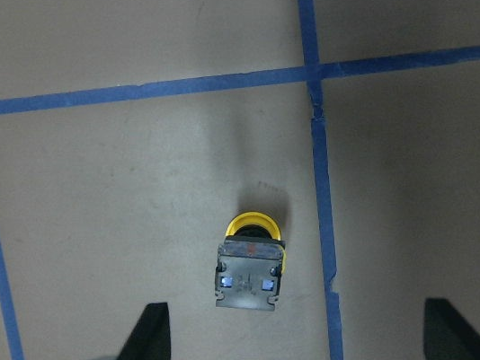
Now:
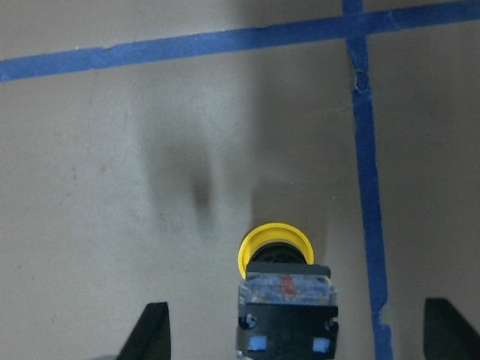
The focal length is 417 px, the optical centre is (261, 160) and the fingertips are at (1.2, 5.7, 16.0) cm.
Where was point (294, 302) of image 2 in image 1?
[252, 256]
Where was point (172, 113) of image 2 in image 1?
[182, 131]
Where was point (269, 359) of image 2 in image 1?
[233, 292]
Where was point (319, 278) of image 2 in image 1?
[273, 245]
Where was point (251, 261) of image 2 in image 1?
[232, 235]
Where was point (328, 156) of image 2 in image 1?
[293, 165]
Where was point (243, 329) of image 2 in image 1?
[217, 272]
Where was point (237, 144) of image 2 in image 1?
[227, 154]
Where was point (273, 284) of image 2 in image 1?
[241, 246]
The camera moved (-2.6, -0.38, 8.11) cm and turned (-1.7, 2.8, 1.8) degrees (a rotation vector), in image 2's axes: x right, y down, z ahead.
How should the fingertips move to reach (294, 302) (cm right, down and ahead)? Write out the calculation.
In image 1: (252, 256)
Lens distortion: small
Without the rotation = (252, 256) rotated by (1.7, -2.8, -1.8) degrees = (235, 244)
Shift in x = 235 - 294 = -59 px
Pixels from centre = 235 - 261 = -26 px
Depth = (focal length * move right - pixels from centre * move ahead) / shift = (417 * (-2.6) - (-26) * 8.11) / (-59) = (-1084.2 - (-210.86)) / (-59) = -873.34 / (-59) = 14.8 cm
Right of the camera = (x - centre x) * depth / focal length = (294 - 261) * 14.8 / 417 = 1.2 cm
Down from the camera = (y - centre y) * depth / focal length = (302 - 160) * 14.8 / 417 = 5.0 cm
From the fingertips = (right, down, depth) - fingertips = (1.2, 5.0, 14.8) - (1.2, 5.7, 16.0) = (0.0, -0.7, -1.2) cm
Between the fingers? yes
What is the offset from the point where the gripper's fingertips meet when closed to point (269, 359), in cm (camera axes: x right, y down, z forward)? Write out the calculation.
In image 1: (233, 292)
Lens distortion: small
Without the rotation = (233, 292) rotated by (1.7, -2.8, -1.8) degrees = (217, 280)
Shift in y = 280 - 359 = -79 px
Pixels from centre = 280 - 160 = 120 px
Depth = (focal length * move down - pixels from centre * move ahead) / shift = (417 * (-0.38) - 120 * 8.11) / (-79) = (-158.46 - 973.2) / (-79) = -1131.66 / (-79) = 14.3 cm
Right of the camera = (x - centre x) * depth / focal length = (269 - 261) * 14.3 / 417 = 0.3 cm
Down from the camera = (y - centre y) * depth / focal length = (359 - 160) * 14.3 / 417 = 6.8 cm
From the fingertips = (right, down, depth) - fingertips = (0.3, 6.8, 14.3) - (1.2, 5.7, 16.0) = (-0.9, 1.1, -1.7) cm
Between the fingers? yes
